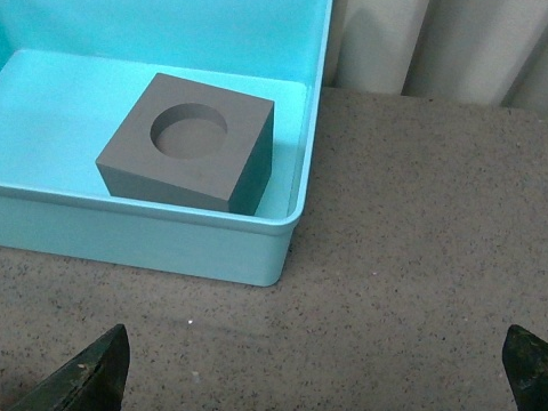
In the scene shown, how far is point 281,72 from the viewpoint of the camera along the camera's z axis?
0.445 metres

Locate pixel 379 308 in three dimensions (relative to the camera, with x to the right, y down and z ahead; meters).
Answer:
(0.075, 0.073, 0.318)

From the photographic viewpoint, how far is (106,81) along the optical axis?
1.446 feet

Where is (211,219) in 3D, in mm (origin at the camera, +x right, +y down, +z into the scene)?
(-33, 8, 243)

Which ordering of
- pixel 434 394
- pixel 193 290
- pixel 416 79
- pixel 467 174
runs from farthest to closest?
pixel 416 79 → pixel 467 174 → pixel 193 290 → pixel 434 394

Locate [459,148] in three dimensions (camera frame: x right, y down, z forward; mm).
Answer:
(166, -50, 411)

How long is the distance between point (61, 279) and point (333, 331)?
0.647ft

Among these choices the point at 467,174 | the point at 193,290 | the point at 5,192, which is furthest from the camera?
the point at 467,174

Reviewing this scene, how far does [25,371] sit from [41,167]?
0.172m

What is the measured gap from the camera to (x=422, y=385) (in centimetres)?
28.8

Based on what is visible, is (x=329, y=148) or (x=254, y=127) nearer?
(x=254, y=127)

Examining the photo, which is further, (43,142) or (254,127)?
(43,142)

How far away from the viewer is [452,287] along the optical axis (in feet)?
1.083

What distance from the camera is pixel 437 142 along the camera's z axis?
1.359ft

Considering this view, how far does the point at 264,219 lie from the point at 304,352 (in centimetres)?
11.0

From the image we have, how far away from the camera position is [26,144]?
15.44 inches

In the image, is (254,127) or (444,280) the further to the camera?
(444,280)

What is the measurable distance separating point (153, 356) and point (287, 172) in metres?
0.182

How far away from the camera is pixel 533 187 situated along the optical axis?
38.8cm

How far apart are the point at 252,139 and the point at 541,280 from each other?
0.783 ft

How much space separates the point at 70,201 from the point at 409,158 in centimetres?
27.9

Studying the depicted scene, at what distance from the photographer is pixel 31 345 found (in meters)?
0.293

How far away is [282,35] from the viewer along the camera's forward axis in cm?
41.4
